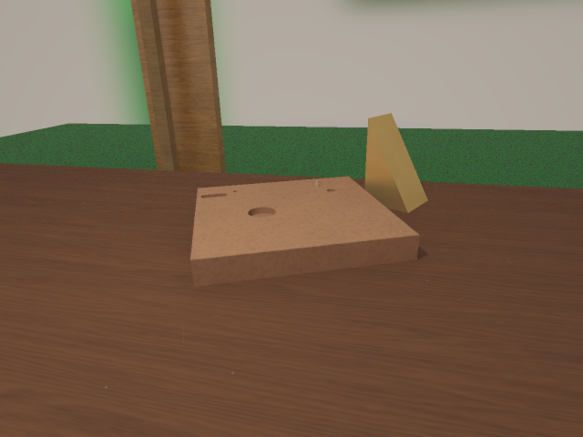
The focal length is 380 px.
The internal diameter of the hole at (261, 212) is 0.031 m.
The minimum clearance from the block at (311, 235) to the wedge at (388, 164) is 0.009 m.
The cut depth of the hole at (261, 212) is 0.008 m.
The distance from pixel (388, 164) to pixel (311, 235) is 0.180 m.
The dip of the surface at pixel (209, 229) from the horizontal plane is 0 degrees.
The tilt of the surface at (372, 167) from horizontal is 90 degrees.
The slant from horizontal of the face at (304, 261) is 90 degrees.
